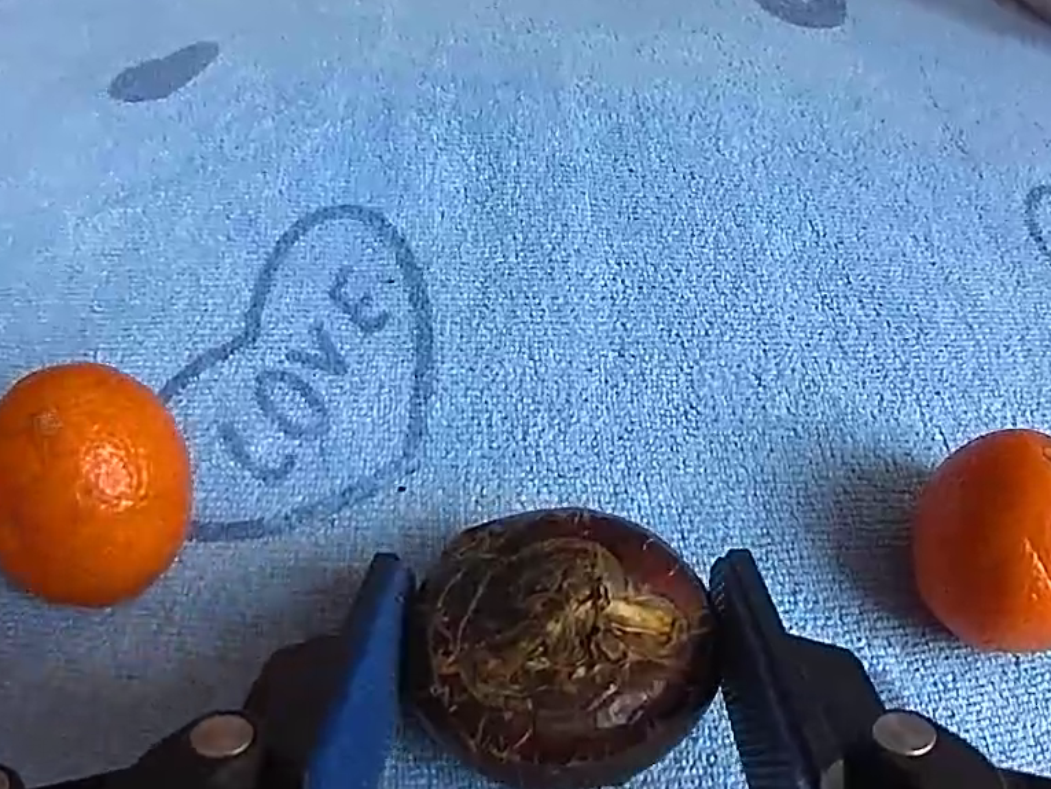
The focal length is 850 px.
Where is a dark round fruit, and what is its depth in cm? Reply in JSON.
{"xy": [558, 663], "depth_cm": 10.0}
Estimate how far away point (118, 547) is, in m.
0.11
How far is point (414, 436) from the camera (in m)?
0.15
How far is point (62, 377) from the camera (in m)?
0.12
